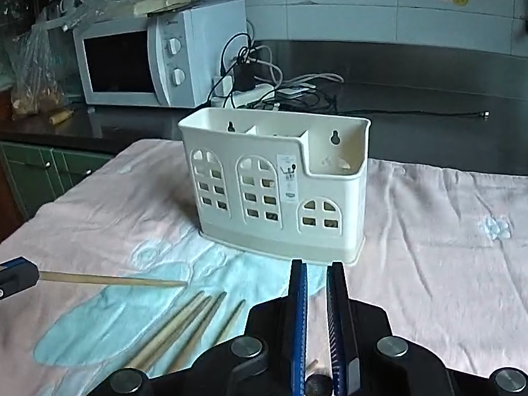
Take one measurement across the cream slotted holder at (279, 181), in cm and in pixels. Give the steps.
Actual span: about 15.5 cm
Edges: (266, 254), (276, 111)
Span in the image = sqrt((276 - 266)^2 + (254 - 111)^2) = 143 px
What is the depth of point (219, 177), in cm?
39.7
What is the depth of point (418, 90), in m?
1.028
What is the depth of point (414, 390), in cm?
6.5
